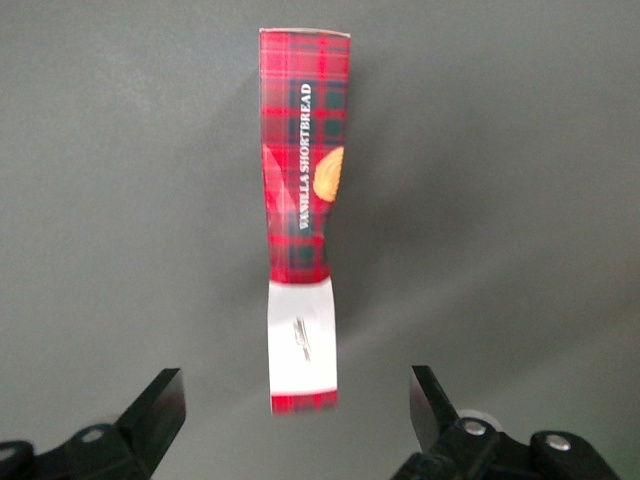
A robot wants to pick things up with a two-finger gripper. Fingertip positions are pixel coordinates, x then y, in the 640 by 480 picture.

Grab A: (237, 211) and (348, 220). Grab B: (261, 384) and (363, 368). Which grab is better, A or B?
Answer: A

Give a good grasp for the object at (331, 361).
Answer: [[249, 233], [339, 231]]

